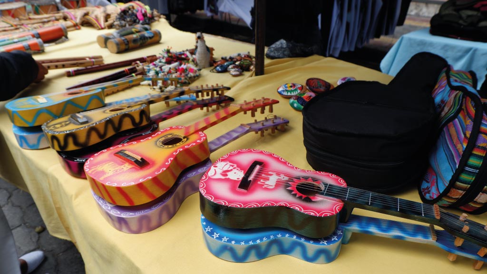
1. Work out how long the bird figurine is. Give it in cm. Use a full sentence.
From one end to the other, the bird figurine is roughly 15.3 cm.
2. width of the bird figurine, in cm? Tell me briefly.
The bird figurine is roughly 6.8 cm across.
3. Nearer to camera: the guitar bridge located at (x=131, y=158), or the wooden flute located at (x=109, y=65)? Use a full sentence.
Between the guitar bridge located at (x=131, y=158) and the wooden flute located at (x=109, y=65), the one that comes first in depth is the guitar bridge.
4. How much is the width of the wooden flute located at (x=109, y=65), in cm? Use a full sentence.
Width-wise, the wooden flute located at (x=109, y=65) comes in at 2.5 cm.
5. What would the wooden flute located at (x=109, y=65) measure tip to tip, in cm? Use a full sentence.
Physically, the wooden flute located at (x=109, y=65) is about 38.8 cm in length.
